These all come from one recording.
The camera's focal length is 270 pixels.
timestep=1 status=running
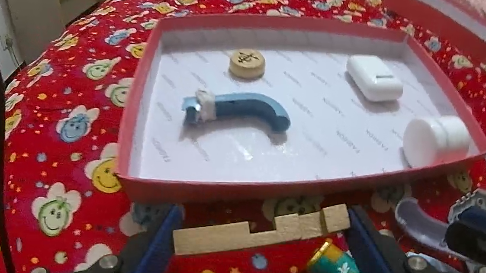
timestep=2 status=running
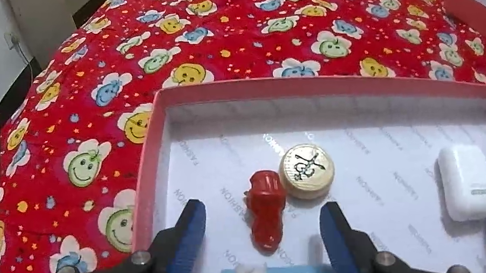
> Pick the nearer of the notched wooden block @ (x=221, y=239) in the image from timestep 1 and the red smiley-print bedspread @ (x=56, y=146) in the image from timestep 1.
the notched wooden block
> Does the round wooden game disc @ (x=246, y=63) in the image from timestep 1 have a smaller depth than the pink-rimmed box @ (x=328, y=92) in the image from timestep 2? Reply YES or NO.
NO
